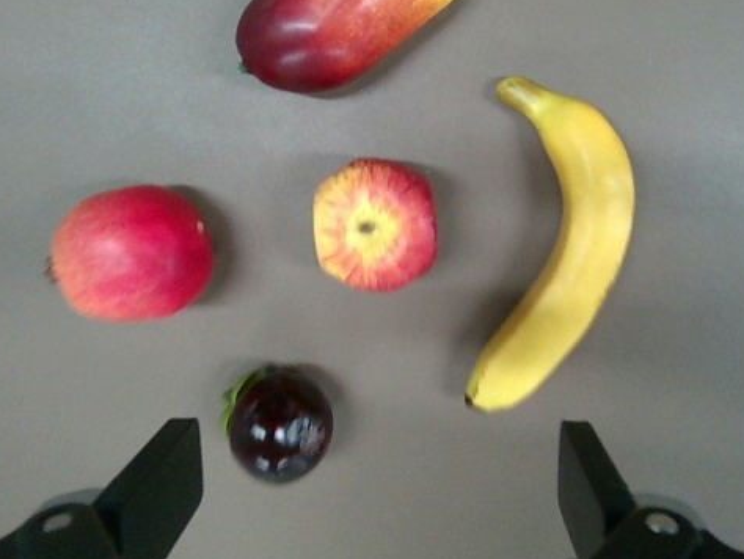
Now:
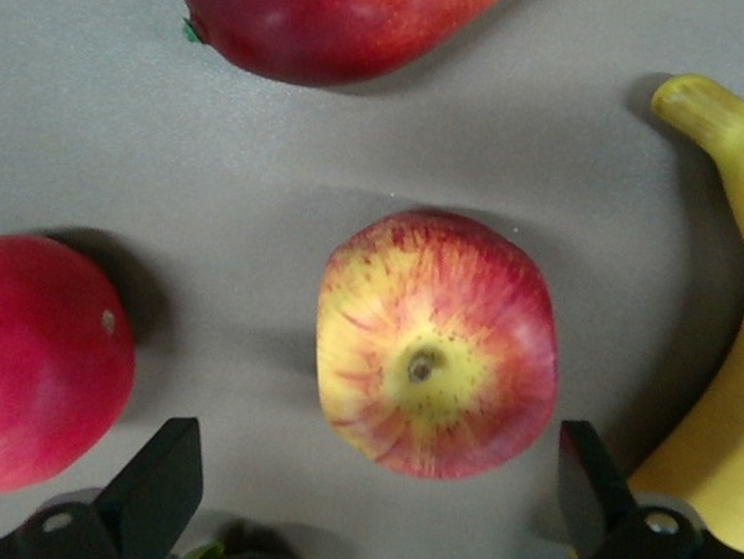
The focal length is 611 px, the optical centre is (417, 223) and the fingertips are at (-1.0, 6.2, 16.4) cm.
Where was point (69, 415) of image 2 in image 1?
[184, 273]
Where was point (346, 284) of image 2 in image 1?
[326, 187]
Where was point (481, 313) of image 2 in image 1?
[392, 195]
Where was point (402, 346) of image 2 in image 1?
[355, 215]
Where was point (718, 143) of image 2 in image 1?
[530, 112]
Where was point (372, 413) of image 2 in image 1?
[342, 250]
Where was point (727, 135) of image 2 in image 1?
[533, 107]
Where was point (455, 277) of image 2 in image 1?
[379, 178]
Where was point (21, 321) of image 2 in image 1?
[160, 219]
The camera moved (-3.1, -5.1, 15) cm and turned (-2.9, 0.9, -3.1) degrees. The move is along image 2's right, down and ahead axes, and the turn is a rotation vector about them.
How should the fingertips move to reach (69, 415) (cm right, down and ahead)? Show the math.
Match in image 1: (184, 273)
Lens distortion: small
Without the rotation = (184, 273) rotated by (2.9, -0.9, 3.1) degrees = (172, 229)
Disparity in y = 229 − 415 = -186 px
Pixels from centre = 229 − 223 = 6 px
Depth = (focal length × move down − pixels from centre × move ahead) / disparity = (611 × (-5.1) − 6 × 15) / (-186) = (-3116.1 − 90) / (-186) = -3206.1 / (-186) = 17.2 cm
Right of the camera ≈ -9.9 cm
Down from the camera ≈ 5.5 cm
From the fingertips = (right, down, depth) − fingertips = (-9.9, 5.5, 17.2) − (-1.0, 6.2, 16.4) = (-8.9, -0.7, 0.8) cm
Between the fingers? no
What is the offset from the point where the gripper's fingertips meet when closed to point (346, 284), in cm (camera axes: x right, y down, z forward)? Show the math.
Match in image 1: (326, 187)
Lens distortion: small
Without the rotation = (326, 187) rotated by (2.9, -0.9, 3.1) degrees = (319, 151)
Disparity in y = 151 − 284 = -133 px
Pixels from centre = 151 − 223 = -72 px
Depth = (focal length × move down − pixels from centre × move ahead) / disparity = (611 × (-5.1) − (-72) × 15) / (-133) = (-3116.1 − (-1080)) / (-133) = -2036.1 / (-133) = 15.3 cm
Right of the camera = (x − centre x) × depth / focal length = (346 − 417) × 15.3 / 611 = -1.8 cm
Down from the camera = (y − centre y) × depth / focal length = (284 − 223) × 15.3 / 611 = 1.5 cm
From the fingertips = (right, down, depth) − fingertips = (-1.8, 1.5, 15.3) − (-1.0, 6.2, 16.4) = (-0.8, -4.7, -1.1) cm
Between the fingers? no
